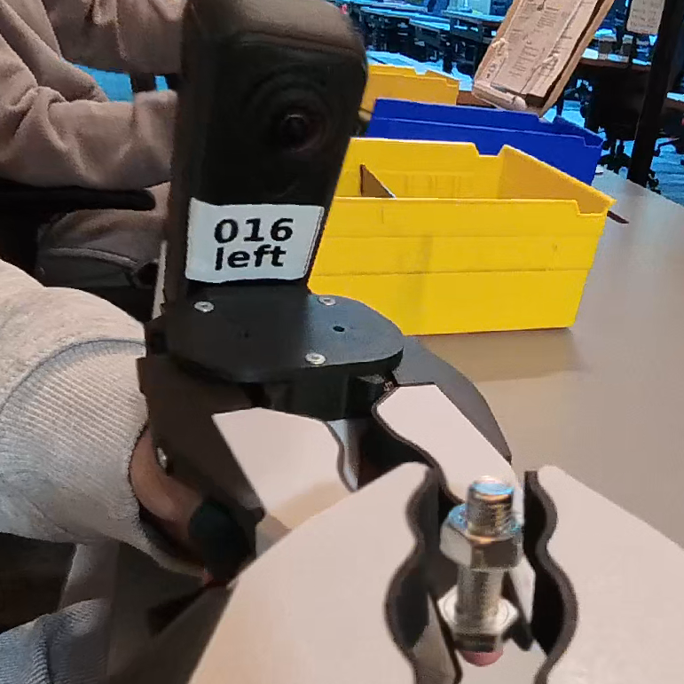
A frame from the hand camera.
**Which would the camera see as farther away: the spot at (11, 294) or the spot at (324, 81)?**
spot at (11, 294)

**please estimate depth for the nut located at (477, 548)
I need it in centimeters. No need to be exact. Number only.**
13

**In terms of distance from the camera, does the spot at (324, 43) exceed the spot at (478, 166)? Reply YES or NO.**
NO

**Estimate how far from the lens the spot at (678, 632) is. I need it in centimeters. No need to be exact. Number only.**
8

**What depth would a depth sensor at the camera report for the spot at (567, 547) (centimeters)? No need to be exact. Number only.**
10

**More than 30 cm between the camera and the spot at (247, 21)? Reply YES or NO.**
NO

